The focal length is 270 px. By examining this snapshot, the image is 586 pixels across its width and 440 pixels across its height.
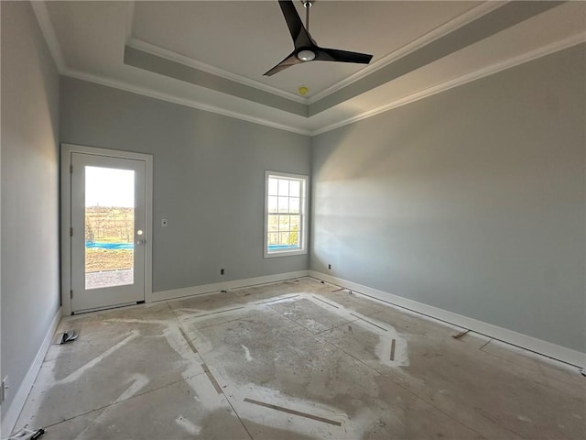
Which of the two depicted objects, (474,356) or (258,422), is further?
(474,356)

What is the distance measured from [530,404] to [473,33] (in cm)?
339

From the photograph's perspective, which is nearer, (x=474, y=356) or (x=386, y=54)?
(x=474, y=356)

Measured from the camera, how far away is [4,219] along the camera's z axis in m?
1.63

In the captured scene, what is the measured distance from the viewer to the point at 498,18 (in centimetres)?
253

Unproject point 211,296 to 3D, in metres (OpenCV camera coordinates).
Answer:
(-1.32, 1.25, 4.34)

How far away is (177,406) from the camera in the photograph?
193 centimetres

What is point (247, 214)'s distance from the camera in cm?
498

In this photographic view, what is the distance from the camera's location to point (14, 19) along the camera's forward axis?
183cm

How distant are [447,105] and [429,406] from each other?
3.46 metres

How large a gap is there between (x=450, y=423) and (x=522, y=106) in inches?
126

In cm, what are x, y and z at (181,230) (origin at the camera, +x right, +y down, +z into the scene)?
(-179, 17, 428)

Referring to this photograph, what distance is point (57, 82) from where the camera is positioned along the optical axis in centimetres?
323

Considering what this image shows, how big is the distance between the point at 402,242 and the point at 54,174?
4.65 metres

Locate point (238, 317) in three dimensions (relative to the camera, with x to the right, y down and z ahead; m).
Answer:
(-0.72, 1.29, 3.53)

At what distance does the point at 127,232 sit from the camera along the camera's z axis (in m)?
3.82

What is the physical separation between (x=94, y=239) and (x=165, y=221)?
0.91 meters

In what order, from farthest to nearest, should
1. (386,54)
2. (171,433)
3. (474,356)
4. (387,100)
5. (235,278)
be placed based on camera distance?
(235,278) > (387,100) > (386,54) > (474,356) > (171,433)

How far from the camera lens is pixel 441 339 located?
305cm

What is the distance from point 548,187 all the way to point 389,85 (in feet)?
7.17

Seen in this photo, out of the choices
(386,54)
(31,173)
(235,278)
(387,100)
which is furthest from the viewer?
(235,278)

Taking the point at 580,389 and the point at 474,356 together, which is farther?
the point at 474,356

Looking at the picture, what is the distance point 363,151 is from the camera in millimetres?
4676
